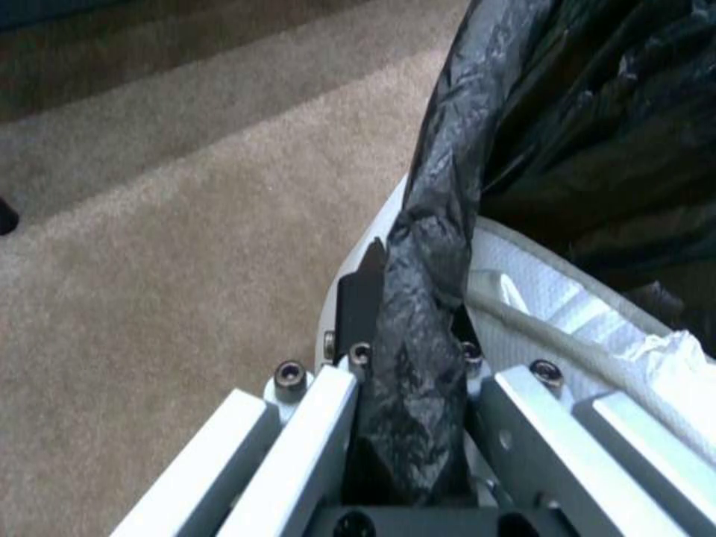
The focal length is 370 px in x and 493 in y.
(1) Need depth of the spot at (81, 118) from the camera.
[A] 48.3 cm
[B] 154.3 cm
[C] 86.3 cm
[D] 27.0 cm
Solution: [A]
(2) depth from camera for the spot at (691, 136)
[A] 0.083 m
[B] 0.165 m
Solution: [B]
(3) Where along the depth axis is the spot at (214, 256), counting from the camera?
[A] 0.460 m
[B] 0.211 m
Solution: [A]
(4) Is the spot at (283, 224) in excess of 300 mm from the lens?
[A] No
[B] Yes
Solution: [B]
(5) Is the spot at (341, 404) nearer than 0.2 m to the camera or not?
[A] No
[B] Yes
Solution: [B]
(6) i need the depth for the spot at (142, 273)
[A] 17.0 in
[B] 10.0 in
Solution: [A]
